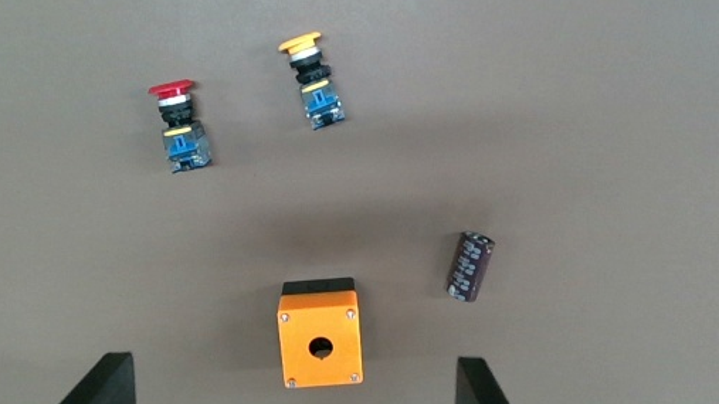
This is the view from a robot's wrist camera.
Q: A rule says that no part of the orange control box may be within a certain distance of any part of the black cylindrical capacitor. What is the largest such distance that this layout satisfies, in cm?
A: 8.9
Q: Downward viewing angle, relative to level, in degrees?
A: 73
